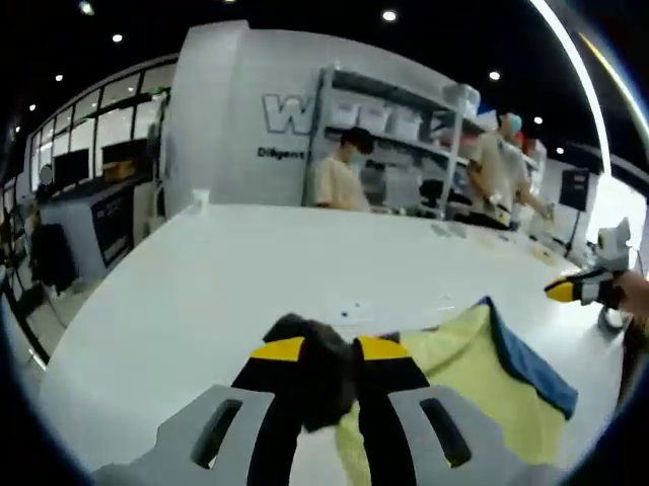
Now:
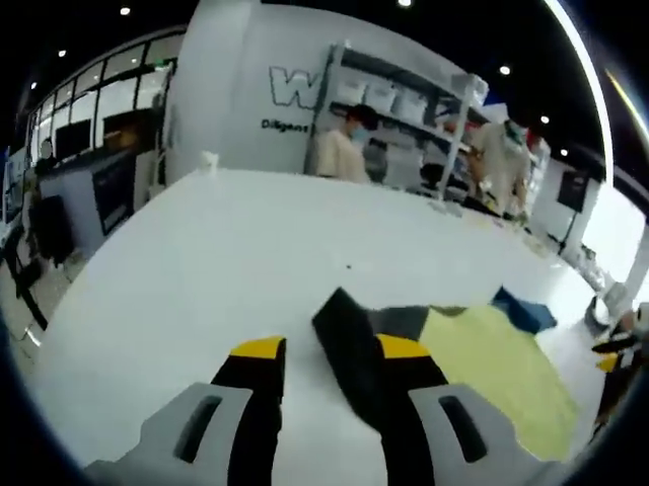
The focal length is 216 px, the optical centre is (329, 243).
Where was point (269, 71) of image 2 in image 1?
[261, 98]
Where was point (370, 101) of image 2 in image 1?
[364, 123]
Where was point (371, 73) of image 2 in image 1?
[363, 94]
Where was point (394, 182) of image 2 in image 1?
[394, 204]
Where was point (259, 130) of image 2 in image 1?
[255, 158]
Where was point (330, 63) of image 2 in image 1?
[321, 87]
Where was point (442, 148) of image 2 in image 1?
[440, 163]
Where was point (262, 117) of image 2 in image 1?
[257, 146]
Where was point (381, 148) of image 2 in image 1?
[379, 169]
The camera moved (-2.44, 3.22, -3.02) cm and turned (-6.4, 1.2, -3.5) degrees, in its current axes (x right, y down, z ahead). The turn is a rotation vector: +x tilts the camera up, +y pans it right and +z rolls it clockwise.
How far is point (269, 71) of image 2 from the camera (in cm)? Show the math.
Match in image 1: (261, 98)
Lens distortion: too large to triangulate
Estimated depth ≈ 175.0 cm
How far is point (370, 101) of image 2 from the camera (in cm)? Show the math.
Match in image 1: (364, 123)
Lens distortion: too large to triangulate
Estimated depth ≈ 171.5 cm
